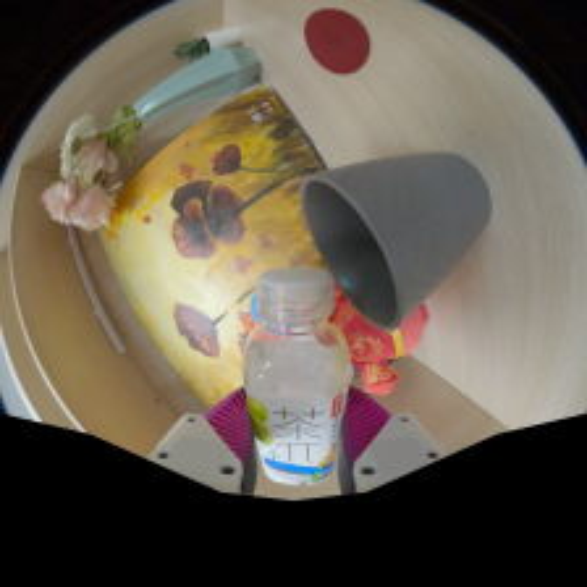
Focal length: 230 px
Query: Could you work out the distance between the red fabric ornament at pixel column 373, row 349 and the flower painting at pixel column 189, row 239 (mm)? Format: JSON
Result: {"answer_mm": 290}
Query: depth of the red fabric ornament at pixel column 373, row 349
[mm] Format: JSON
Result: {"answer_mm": 243}
